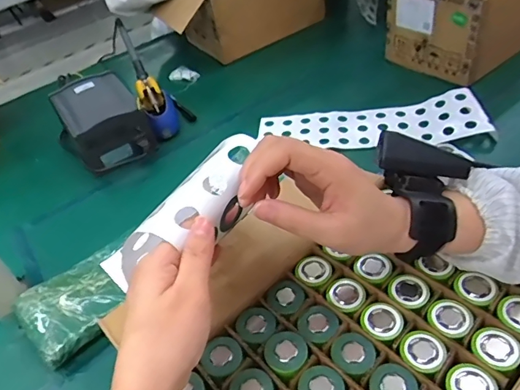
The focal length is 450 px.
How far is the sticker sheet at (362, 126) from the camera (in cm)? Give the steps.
Opposite edges: (257, 136), (486, 112)
True size ≈ 41.0 cm
Size in the image = √((486 - 257)² + (136 - 112)²) = 230 px
Distance from the camera = focal length · true size / size in the image = 450 · 41.0 / 230 = 80.2 cm
